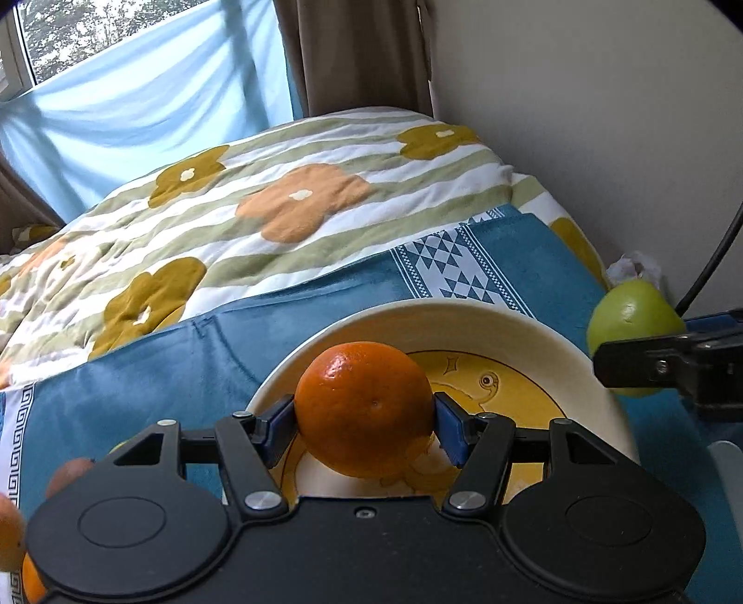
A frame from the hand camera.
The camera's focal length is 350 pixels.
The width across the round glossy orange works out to 0.056m.
